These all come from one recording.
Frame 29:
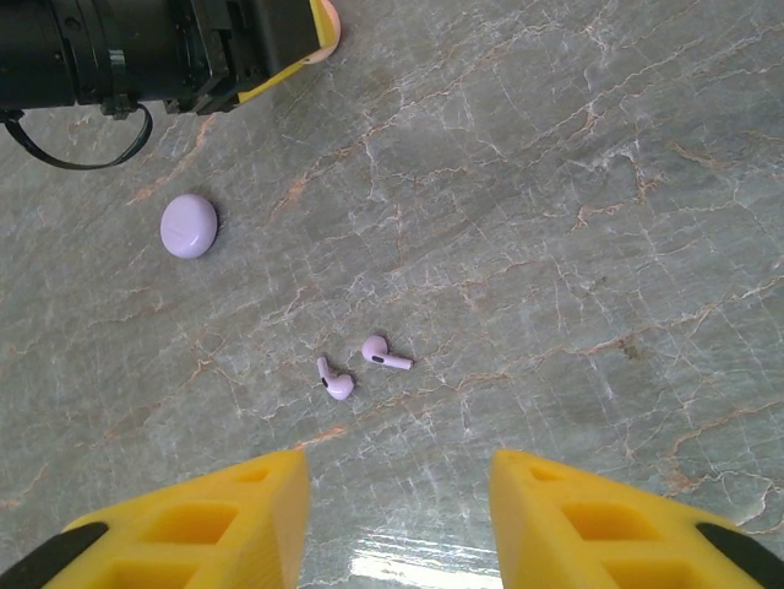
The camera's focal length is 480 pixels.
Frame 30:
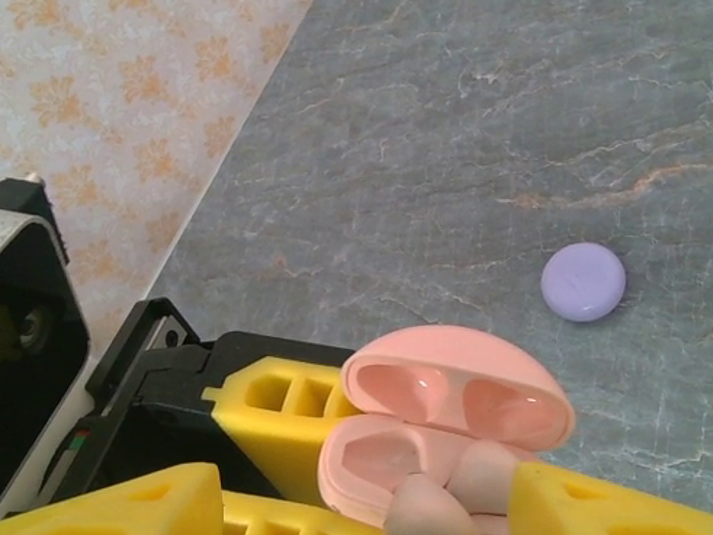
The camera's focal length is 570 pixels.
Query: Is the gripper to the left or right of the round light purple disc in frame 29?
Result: Right
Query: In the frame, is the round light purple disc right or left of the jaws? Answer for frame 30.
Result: Right
